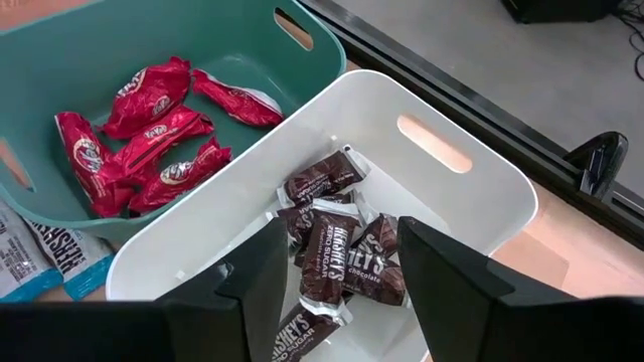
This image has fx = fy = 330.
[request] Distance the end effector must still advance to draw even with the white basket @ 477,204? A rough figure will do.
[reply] About 10 centimetres.
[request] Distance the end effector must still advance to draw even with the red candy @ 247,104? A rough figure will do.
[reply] About 17 centimetres.
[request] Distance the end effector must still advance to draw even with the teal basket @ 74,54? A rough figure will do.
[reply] About 14 centimetres.
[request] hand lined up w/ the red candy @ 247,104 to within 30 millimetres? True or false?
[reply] False
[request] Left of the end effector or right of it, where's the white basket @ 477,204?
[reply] Hmm, right.
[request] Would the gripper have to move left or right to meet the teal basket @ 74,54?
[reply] Should be left.
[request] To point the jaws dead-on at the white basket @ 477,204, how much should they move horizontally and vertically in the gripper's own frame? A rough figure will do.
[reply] Go 9 centimetres right and 3 centimetres down.
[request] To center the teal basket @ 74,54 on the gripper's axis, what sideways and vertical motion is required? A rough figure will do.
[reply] The gripper should go 18 centimetres left and 6 centimetres up.
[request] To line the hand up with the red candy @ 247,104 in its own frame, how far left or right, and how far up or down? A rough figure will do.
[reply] In the end effector's frame, pointing the fingers straight at the red candy @ 247,104 calls for a shift of 7 centimetres left and 2 centimetres up.
